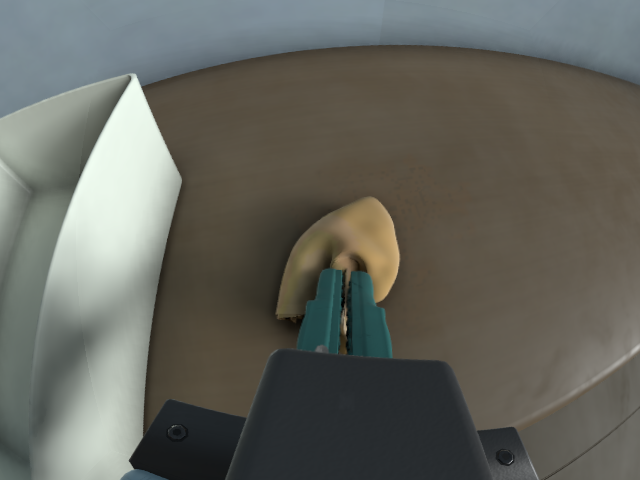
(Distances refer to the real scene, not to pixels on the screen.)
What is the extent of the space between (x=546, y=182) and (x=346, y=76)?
0.691 feet

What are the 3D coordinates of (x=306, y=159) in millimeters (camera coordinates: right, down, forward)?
(-10, -61, 228)

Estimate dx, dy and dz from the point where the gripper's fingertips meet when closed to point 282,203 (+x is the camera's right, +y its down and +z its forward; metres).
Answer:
(-0.039, -0.049, 0.046)

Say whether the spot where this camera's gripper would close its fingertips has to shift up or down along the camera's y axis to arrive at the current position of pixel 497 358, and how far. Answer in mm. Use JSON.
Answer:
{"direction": "down", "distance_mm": 52}

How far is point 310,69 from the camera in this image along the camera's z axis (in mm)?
276

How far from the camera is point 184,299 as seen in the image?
0.608 ft

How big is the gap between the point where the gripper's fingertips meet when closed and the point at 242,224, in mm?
85

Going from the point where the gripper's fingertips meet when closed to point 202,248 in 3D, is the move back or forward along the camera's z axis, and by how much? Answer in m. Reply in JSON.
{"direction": "forward", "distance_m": 0.033}

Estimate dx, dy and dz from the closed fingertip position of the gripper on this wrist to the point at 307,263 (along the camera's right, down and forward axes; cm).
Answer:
(-2.0, -1.1, 0.4)

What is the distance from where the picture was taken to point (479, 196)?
21.4cm

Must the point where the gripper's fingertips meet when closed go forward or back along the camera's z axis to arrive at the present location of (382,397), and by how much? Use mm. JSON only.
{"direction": "back", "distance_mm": 128}

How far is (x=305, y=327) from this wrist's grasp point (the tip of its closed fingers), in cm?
6.1

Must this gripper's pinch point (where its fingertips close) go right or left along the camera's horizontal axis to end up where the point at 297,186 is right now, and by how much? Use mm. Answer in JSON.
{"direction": "left", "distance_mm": 29}

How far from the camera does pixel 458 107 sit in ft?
0.83

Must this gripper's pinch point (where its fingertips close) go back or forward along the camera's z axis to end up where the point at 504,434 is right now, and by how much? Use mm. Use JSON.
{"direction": "back", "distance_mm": 115}

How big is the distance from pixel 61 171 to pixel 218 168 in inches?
6.02

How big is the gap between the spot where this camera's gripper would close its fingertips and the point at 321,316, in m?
0.05

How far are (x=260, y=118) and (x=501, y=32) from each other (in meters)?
0.32

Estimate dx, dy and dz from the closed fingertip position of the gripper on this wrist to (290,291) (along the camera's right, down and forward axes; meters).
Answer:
(-0.029, 0.004, 0.000)

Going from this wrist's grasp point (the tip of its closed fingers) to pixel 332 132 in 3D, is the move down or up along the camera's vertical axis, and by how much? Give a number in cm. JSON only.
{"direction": "up", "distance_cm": 11.0}
